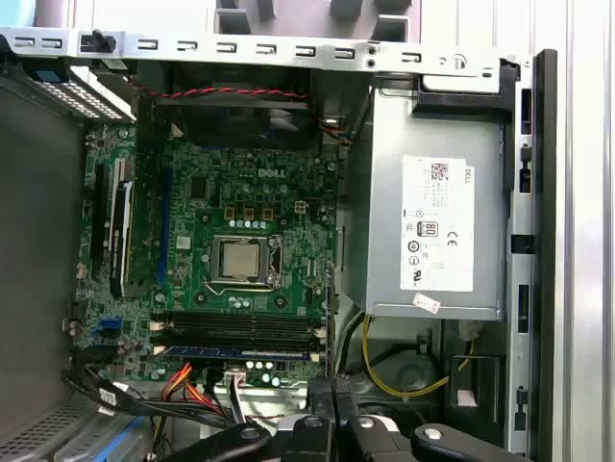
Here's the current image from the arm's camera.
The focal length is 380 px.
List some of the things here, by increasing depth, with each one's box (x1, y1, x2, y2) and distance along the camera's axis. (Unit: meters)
- black cable bundle: [62, 368, 232, 428]; 0.290 m
- black cable bundle: [229, 376, 246, 424]; 0.298 m
- black cable bundle: [336, 312, 365, 373]; 0.353 m
- green motherboard: [69, 125, 337, 387]; 0.361 m
- black cable bundle: [345, 343, 420, 375]; 0.365 m

